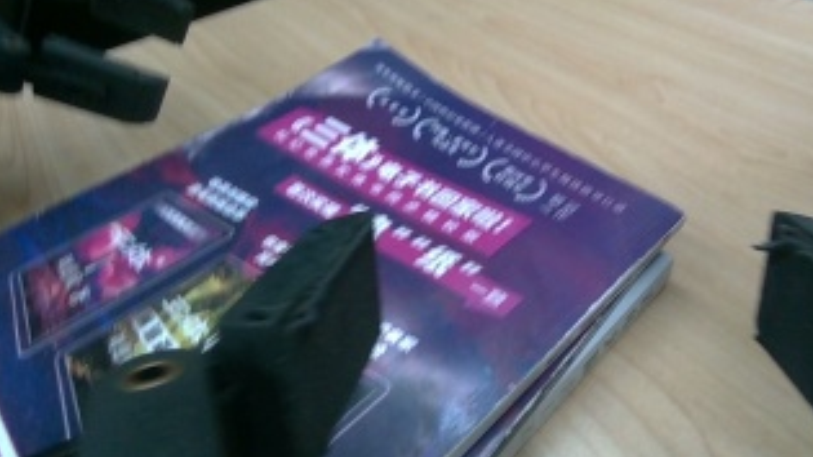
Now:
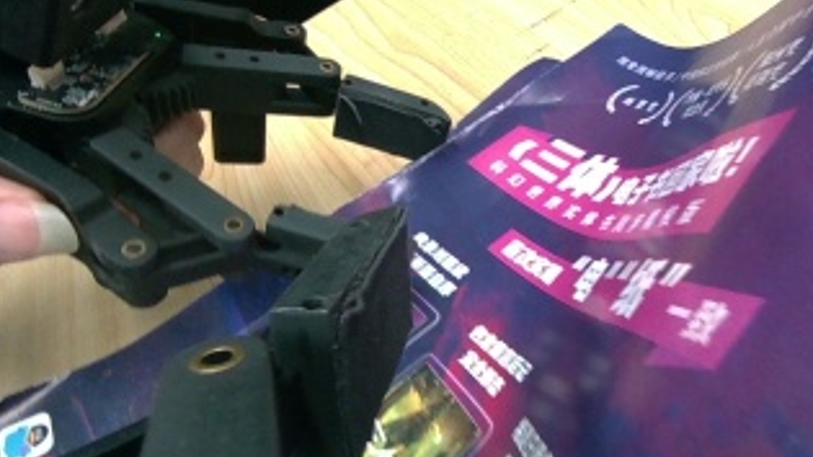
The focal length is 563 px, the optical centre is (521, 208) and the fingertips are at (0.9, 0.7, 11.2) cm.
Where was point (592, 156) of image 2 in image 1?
[357, 132]
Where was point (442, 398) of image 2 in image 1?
[240, 282]
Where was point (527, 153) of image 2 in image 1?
[305, 125]
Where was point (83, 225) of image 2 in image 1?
out of view
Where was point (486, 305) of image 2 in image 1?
[276, 224]
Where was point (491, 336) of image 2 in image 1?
[282, 242]
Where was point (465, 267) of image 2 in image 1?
[256, 198]
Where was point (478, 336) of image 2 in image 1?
[270, 242]
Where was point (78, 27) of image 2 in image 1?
out of view
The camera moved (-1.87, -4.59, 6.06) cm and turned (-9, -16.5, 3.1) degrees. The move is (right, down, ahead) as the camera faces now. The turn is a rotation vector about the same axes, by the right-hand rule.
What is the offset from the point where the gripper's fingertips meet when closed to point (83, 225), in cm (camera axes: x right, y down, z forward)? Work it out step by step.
Match in image 1: out of view, so can't triangulate
Depth by eye ~ 13.3 cm
Right of the camera ~ -10.5 cm
Down from the camera ~ 0.4 cm
Offset = (right, down, depth) - fingertips = (-10.5, 0.4, 13.3) - (0.9, 0.7, 11.2) = (-11.4, -0.3, 2.1) cm
Between the fingers? no
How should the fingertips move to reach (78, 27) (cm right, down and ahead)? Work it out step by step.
Match in image 1: out of view, so can't triangulate
Depth by eye ~ 14.6 cm
Right of the camera ~ -11.6 cm
Down from the camera ~ -4.8 cm
Offset = (right, down, depth) - fingertips = (-11.6, -4.8, 14.6) - (0.9, 0.7, 11.2) = (-12.5, -5.5, 3.4) cm
Between the fingers? no
